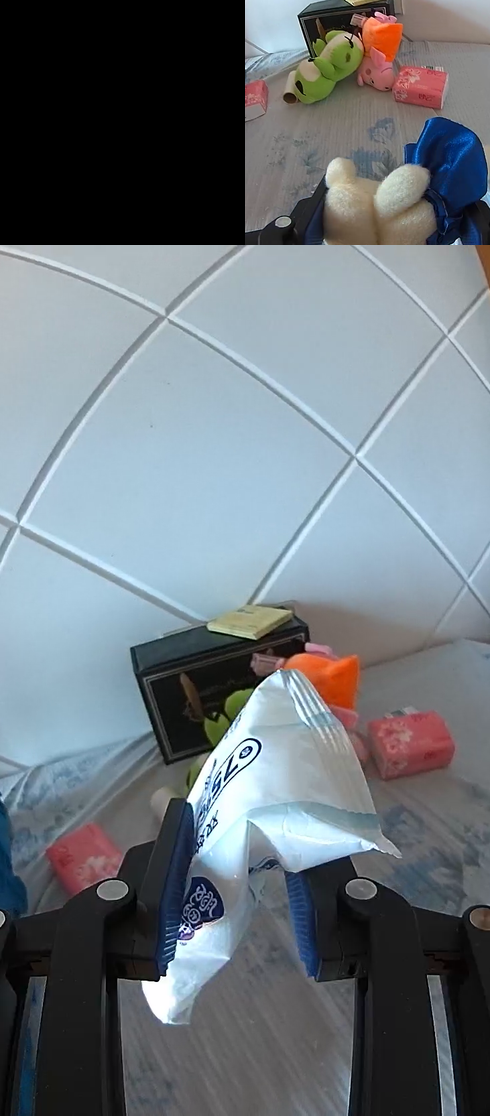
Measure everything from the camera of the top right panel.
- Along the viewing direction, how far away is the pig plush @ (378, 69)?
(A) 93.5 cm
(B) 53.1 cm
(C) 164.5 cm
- (B) 53.1 cm
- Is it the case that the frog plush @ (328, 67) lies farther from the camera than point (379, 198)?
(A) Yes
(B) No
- (A) Yes
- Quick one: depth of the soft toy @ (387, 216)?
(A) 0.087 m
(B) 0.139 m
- (A) 0.087 m
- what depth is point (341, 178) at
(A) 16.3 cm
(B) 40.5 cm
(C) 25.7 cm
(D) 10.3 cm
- (D) 10.3 cm
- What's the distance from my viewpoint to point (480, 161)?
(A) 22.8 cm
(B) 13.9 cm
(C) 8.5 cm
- (C) 8.5 cm
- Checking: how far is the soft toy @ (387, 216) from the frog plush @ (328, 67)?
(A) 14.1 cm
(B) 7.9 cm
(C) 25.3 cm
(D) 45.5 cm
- (D) 45.5 cm
